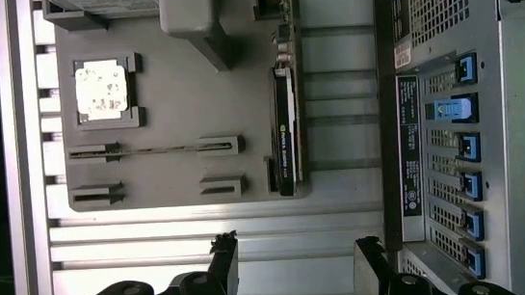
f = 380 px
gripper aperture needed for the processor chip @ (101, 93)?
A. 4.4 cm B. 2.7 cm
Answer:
A
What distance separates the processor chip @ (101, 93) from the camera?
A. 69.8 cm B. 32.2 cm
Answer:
B
